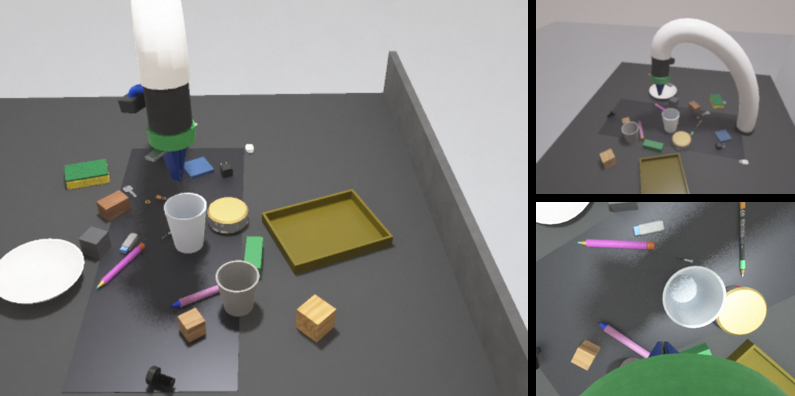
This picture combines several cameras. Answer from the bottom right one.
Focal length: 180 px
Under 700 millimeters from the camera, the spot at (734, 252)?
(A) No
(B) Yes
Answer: B
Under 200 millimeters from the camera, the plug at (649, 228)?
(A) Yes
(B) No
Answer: B
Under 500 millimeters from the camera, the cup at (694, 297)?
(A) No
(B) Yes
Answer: B
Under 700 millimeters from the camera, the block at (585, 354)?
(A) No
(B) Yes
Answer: B
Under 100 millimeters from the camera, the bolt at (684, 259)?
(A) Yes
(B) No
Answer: B
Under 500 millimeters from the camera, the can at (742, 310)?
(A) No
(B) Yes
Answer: B
